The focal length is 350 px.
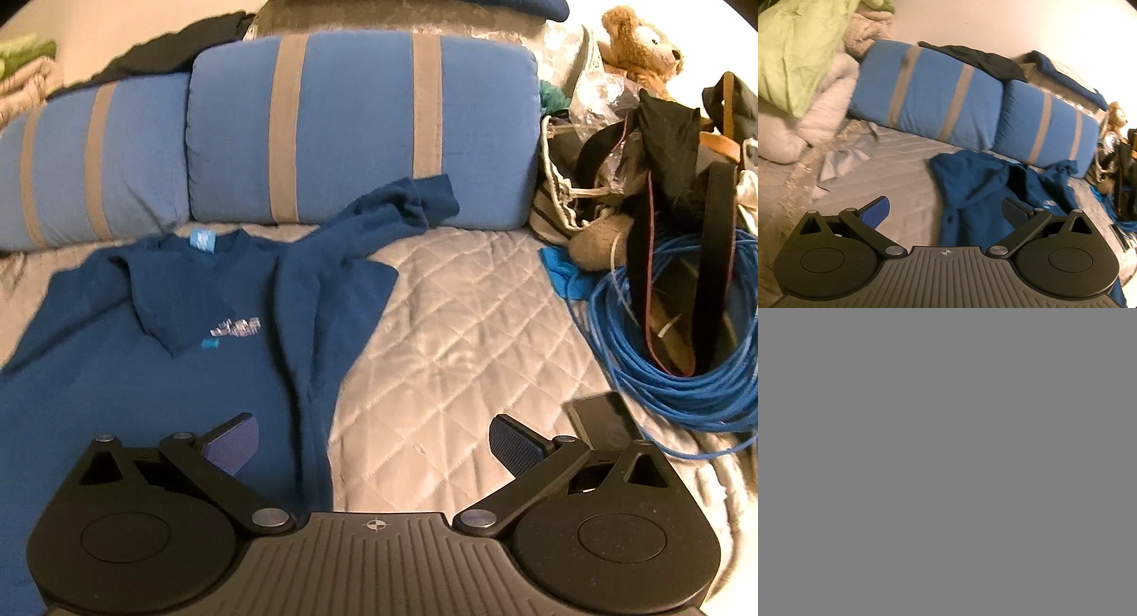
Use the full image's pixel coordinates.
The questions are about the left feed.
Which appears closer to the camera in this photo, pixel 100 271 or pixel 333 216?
pixel 100 271

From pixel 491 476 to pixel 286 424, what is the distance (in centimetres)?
17.2

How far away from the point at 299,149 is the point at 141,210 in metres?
0.313

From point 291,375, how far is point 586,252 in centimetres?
42.4

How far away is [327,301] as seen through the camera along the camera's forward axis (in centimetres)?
38.6

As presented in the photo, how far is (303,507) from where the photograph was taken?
0.736ft

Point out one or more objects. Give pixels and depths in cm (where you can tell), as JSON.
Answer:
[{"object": "dark blue sweatshirt", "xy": [142, 360], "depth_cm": 33.4}, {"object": "quilted grey bed cover", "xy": [473, 331], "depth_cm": 38.3}, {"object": "dark phone", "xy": [601, 421], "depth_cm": 28.8}, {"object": "small white logo", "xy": [235, 326], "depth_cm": 38.1}, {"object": "teddy bear", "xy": [638, 42]}]

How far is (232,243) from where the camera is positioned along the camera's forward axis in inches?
19.47

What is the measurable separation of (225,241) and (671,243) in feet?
2.114

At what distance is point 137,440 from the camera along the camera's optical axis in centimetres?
25.9

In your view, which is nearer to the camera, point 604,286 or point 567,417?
point 567,417

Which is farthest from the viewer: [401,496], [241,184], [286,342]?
[241,184]

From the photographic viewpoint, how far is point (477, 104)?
0.444m

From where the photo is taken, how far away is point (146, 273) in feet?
1.199

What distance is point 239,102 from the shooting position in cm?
44.9

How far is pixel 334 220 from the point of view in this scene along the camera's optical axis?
1.651 ft

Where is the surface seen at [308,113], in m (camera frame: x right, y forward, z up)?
(-0.104, 0.458, 0.329)

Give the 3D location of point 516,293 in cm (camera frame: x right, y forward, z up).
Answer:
(18.0, 43.8, 5.2)
